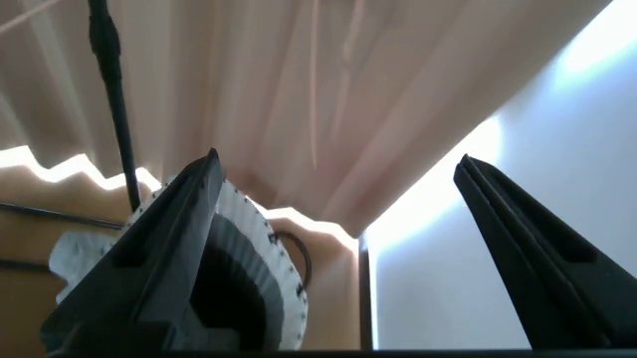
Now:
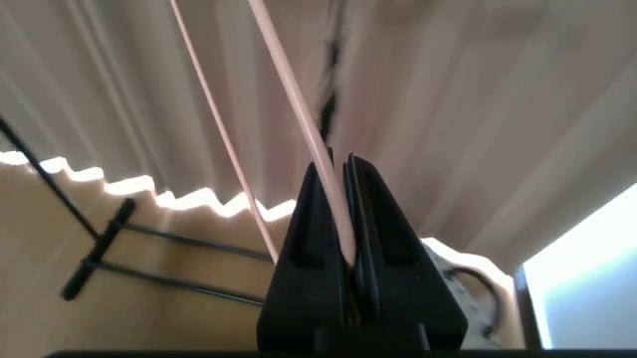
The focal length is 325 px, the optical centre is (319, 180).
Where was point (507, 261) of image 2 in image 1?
[353, 226]
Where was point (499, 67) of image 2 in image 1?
[330, 31]
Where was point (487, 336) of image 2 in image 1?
[302, 295]
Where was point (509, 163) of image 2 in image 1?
[349, 132]
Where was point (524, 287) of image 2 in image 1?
[365, 249]
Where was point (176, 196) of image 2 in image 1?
out of view
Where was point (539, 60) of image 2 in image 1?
[366, 30]
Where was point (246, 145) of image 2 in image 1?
[64, 90]
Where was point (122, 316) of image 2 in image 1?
out of view
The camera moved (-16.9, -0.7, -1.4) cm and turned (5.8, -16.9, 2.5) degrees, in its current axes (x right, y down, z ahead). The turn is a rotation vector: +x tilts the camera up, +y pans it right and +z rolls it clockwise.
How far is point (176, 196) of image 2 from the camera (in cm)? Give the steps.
Match in image 1: out of view, so can't triangulate
Estimated depth ≈ 127.0 cm
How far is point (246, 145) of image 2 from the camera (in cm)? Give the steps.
Match in image 1: (64, 90)
Lens distortion: too large to triangulate
Estimated depth ≈ 99.5 cm
